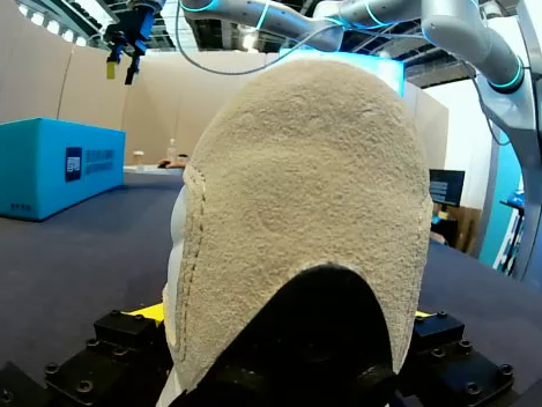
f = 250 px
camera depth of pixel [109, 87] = 1.89 metres
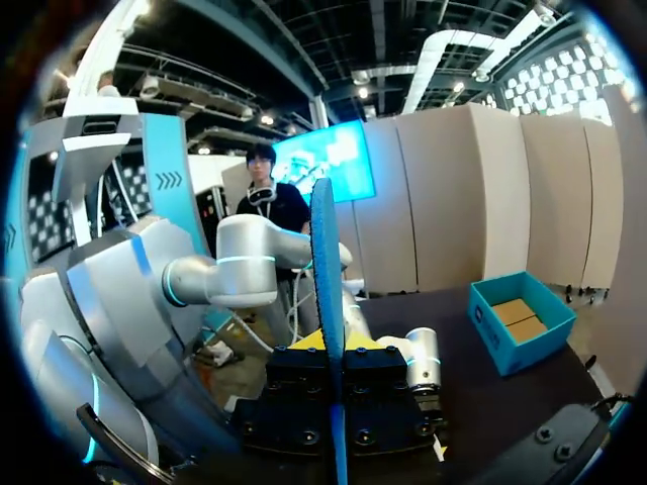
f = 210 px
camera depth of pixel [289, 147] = 1.69 metres
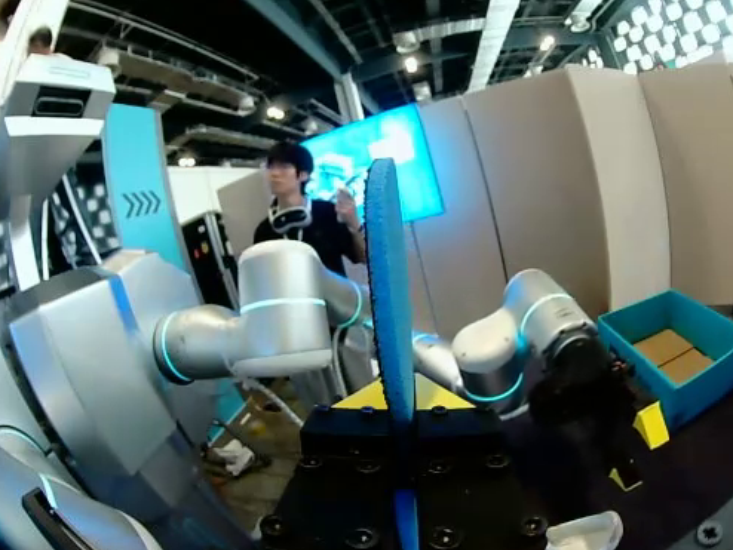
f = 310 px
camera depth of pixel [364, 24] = 4.22 metres
